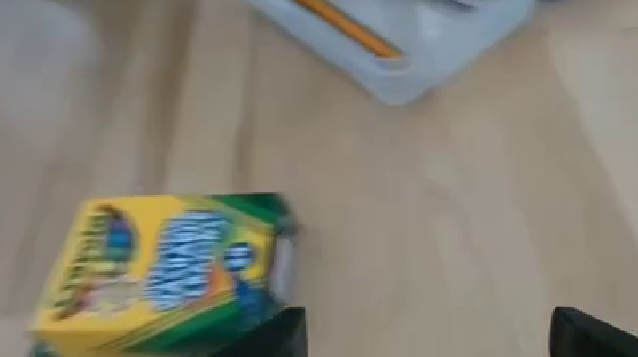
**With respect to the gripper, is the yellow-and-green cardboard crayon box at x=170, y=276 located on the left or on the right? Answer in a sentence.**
In the photo, the yellow-and-green cardboard crayon box is found to the left of the gripper.

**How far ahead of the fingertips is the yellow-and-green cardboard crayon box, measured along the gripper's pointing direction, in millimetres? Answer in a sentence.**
The gripper's remaining advance to be level with the yellow-and-green cardboard crayon box is 107 millimeters.

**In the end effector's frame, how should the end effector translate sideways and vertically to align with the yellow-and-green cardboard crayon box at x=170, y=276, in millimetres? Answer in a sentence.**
The gripper should go 100 millimeters to the left and 38 millimeters down.

